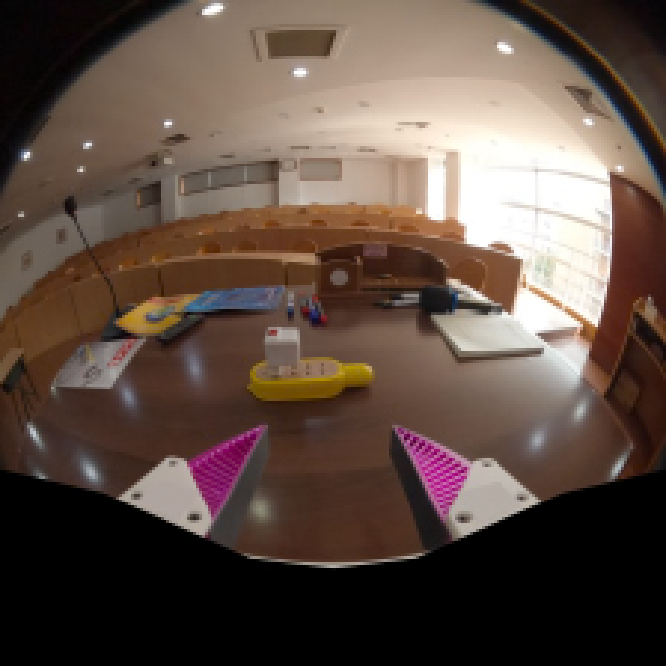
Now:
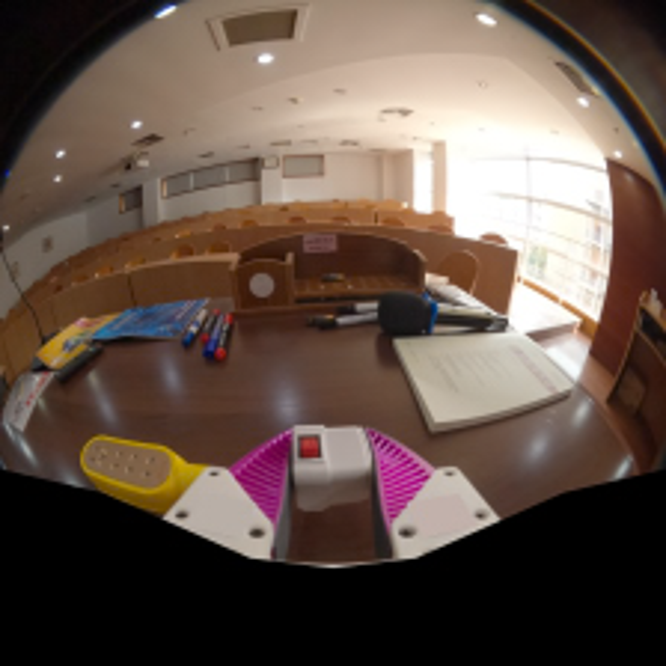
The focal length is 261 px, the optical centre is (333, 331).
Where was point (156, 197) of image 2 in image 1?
[174, 194]
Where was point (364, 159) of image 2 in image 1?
[379, 164]
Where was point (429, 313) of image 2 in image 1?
[452, 300]
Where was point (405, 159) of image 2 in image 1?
[420, 166]
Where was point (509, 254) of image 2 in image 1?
[515, 262]
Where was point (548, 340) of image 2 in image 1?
[551, 342]
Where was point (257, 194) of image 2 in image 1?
[275, 196]
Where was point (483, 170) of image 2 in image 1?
[493, 180]
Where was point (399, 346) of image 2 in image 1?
[435, 318]
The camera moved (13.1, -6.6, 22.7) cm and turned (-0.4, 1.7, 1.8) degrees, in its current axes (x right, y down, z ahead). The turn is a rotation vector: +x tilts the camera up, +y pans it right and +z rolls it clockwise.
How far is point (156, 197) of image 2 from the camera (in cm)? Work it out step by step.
Same point in image 1: (174, 194)
Lens distortion: too large to triangulate
Depth by eye ≈ 519.0 cm
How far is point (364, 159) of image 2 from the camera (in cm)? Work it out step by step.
Same point in image 1: (379, 164)
Lens distortion: too large to triangulate
Depth by eye ≈ 589.7 cm
